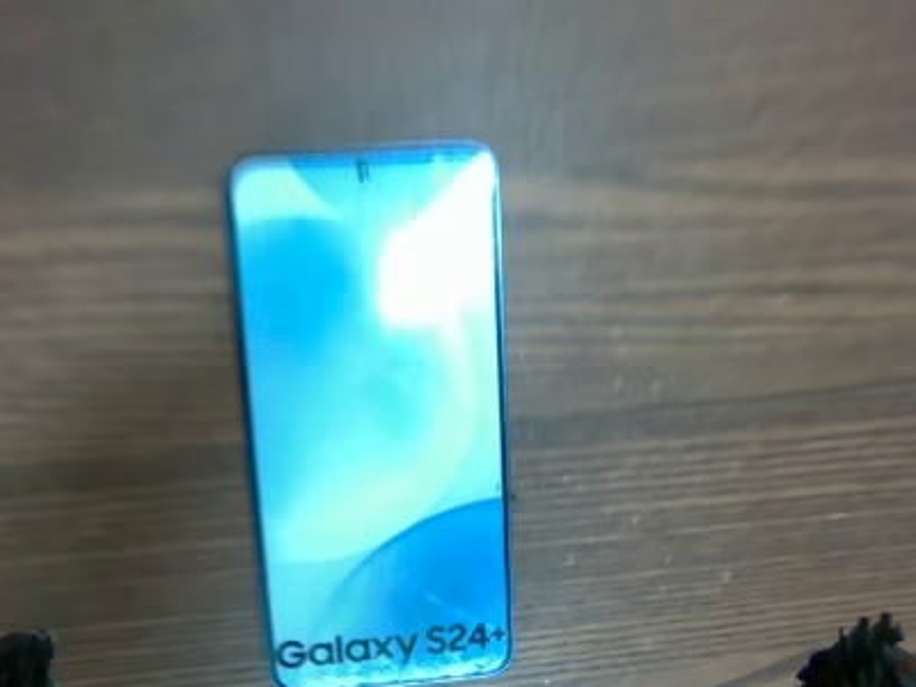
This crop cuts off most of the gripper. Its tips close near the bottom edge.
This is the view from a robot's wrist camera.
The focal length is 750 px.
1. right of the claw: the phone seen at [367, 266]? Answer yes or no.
no
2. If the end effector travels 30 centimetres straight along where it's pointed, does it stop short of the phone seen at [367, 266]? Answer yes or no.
no
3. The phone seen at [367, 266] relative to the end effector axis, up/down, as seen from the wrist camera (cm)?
up: 1.8
